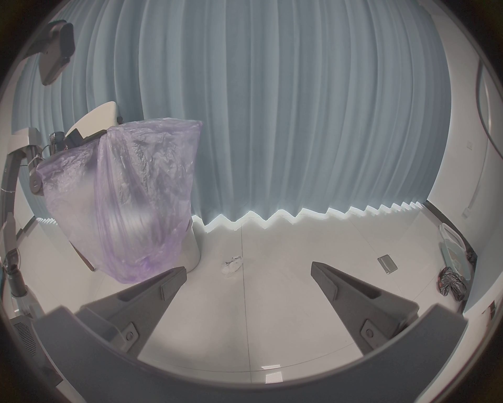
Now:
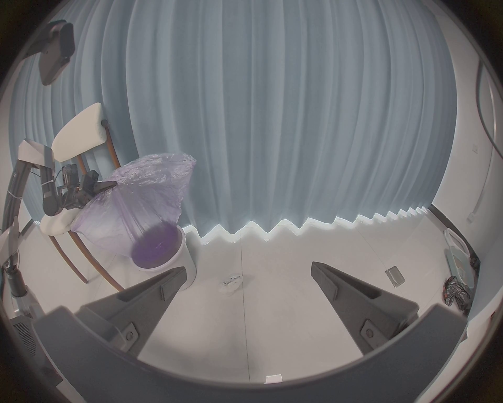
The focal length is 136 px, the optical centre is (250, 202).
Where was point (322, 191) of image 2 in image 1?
[315, 183]
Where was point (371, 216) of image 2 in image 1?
[363, 209]
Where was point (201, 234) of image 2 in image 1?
[205, 223]
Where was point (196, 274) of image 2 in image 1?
[199, 260]
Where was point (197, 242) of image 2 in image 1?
[202, 230]
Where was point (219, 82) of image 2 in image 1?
[224, 88]
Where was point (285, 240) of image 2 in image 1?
[281, 228]
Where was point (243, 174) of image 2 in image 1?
[243, 167]
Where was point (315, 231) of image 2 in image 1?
[310, 221]
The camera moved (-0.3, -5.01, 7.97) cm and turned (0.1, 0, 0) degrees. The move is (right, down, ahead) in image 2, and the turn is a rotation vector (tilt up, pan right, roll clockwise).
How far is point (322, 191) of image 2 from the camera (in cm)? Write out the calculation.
In image 1: (315, 183)
Lens distortion: too large to triangulate
Depth by eye ≈ 66.7 cm
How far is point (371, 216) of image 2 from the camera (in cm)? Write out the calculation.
In image 1: (363, 209)
Lens distortion: too large to triangulate
Depth by eye ≈ 78.8 cm
